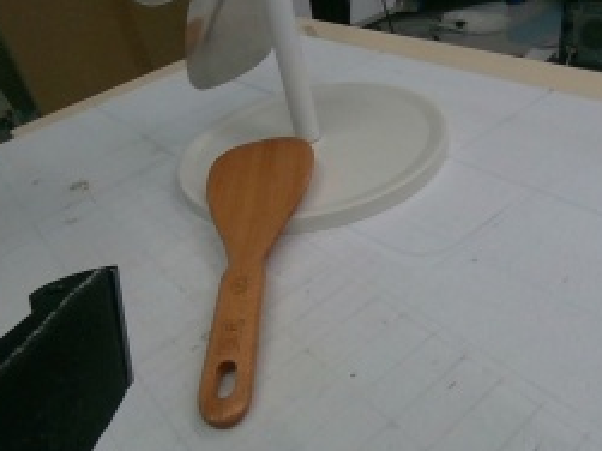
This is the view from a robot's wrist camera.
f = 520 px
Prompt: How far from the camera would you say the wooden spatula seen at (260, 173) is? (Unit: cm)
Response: 35.3cm

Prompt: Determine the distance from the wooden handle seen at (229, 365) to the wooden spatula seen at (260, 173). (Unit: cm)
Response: 15.2cm

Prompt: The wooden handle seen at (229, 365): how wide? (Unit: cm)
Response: 2.3cm

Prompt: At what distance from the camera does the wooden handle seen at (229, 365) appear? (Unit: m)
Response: 0.248m

